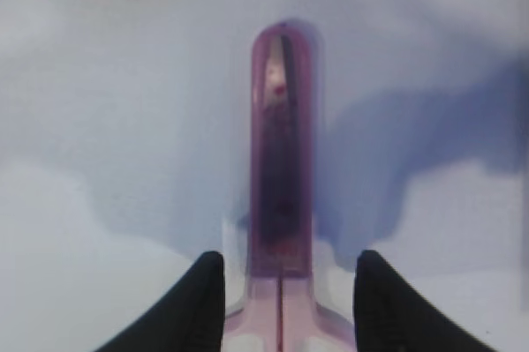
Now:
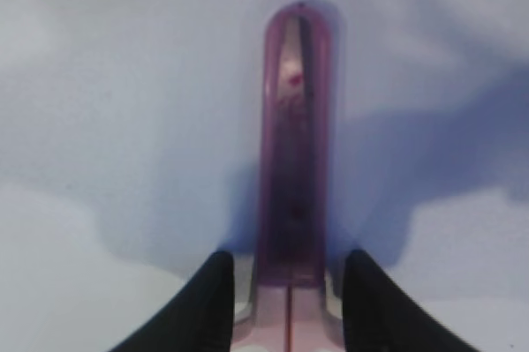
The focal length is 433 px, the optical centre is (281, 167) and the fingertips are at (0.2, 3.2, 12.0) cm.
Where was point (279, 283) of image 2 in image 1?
[270, 275]
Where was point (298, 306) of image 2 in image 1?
[288, 296]
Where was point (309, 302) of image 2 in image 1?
[299, 292]
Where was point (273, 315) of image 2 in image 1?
[265, 305]
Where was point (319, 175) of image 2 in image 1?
[304, 173]
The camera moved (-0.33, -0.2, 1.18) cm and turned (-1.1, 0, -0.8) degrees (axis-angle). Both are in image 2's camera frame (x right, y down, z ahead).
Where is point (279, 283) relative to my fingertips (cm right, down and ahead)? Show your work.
Match in image 1: (270, 275)
Lens distortion: small
Corrected for the turn = (270, 275) rotated by (1.1, 0, 0.8) degrees = (269, 266)
Parallax in y = 266 - 283 = -17 px
Pixels from centre = 266 - 167 = 99 px
Depth = (focal length · move down - pixels from centre · move ahead) / parallax = (433 · (-0.2) - 99 · 1.18) / (-17) = (-86.6 - 116.82) / (-17) = -203.42 / (-17) = 12.0 cm
Right of the camera = (x - centre x) · depth / focal length = (279 - 281) · 12.0 / 433 = -0.1 cm
Down from the camera = (y - centre y) · depth / focal length = (283 - 167) · 12.0 / 433 = 3.2 cm
From the fingertips = (right, down, depth) - fingertips = (-0.1, 3.2, 12.0) - (0.2, 3.2, 12.0) = (-0.3, 0.0, 0.0) cm
Is that point where the fingertips would close? yes
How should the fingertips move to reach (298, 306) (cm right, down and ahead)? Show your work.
Match in image 1: (288, 296)
Lens distortion: small
Corrected for the turn = (288, 296) rotated by (1.1, 0, 0.8) degrees = (286, 287)
Parallax in y = 287 - 306 = -19 px
Pixels from centre = 287 - 167 = 120 px
Depth = (focal length · move down - pixels from centre · move ahead) / parallax = (433 · (-0.2) - 120 · 1.18) / (-19) = (-86.6 - 141.6) / (-19) = -228.2 / (-19) = 12.0 cm
Right of the camera = (x - centre x) · depth / focal length = (298 - 281) · 12.0 / 433 = 0.5 cm
Down from the camera = (y - centre y) · depth / focal length = (306 - 167) · 12.0 / 433 = 3.9 cm
From the fingertips = (right, down, depth) - fingertips = (0.5, 3.9, 12.0) - (0.2, 3.2, 12.0) = (0.3, 0.7, 0.0) cm
Is that point where the fingertips would close? yes
